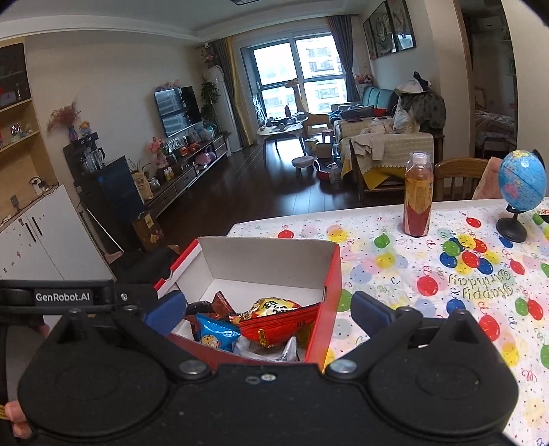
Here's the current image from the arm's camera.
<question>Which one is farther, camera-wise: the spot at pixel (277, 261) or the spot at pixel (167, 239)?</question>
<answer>the spot at pixel (167, 239)</answer>
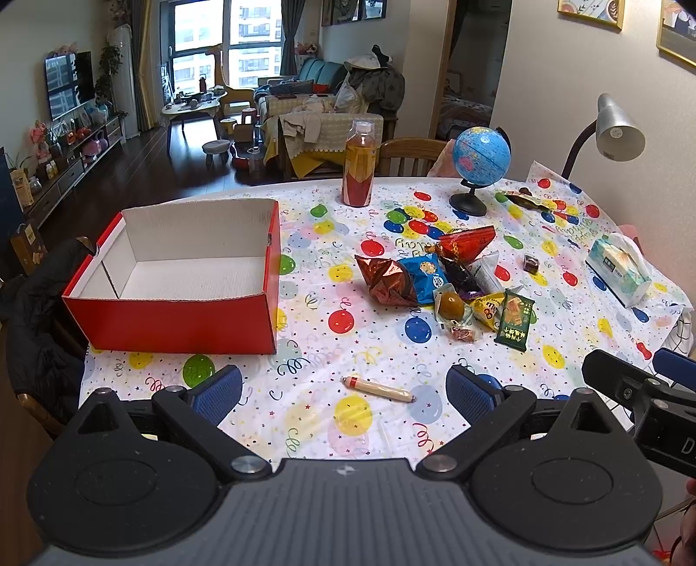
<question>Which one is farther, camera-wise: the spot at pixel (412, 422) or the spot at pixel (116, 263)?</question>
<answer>the spot at pixel (116, 263)</answer>
